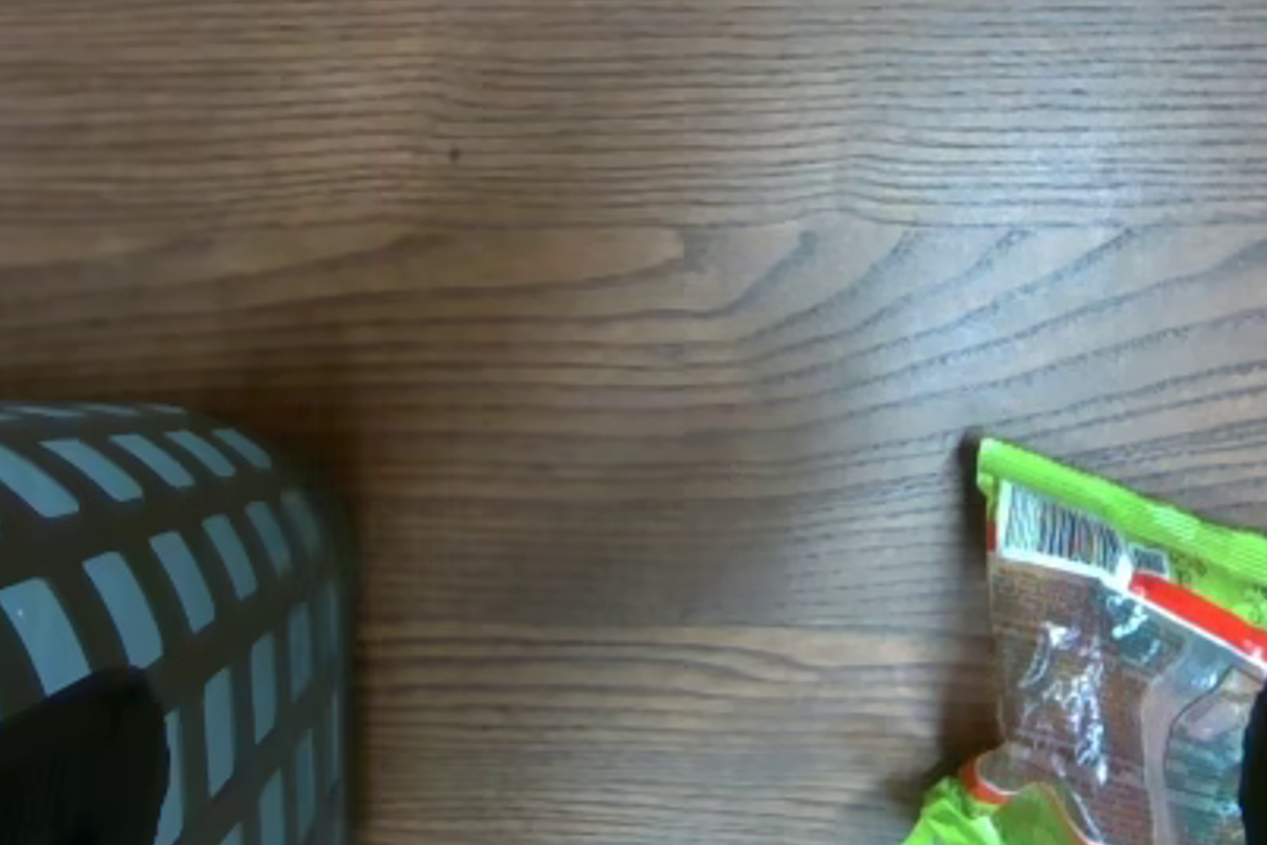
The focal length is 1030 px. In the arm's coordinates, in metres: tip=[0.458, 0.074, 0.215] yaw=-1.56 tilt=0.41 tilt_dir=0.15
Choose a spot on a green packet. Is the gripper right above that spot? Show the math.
Green packet: pixel (1158, 603)
Going straight down, the gripper lands at: (726, 441)
Gap right in the picture ≈ 0.118 m
Gap up in the picture ≈ -0.036 m
Picture right, in the arm's axes = (cos(yaw), sin(yaw)) = (cos(-1.56), sin(-1.56)) = (0.011, -1.000)
Picture up, in the arm's axes = (-sin(yaw), cos(yaw)) = (1.000, 0.011)
Move = gap right × picture right + gap up × picture up = 0.118 × (0.011, -1.000) + (-0.036) × (1.000, 0.011) = (-0.035, -0.118) m
Goal = tip + move = (0.458, 0.074) + (-0.035, -0.118) = (0.423, -0.044) m
Distance to move = √((-0.035)² + (-0.118)²) = 0.123 m
Lined up (within 0.02 m)? 0.123 ≥ 0.02, so no
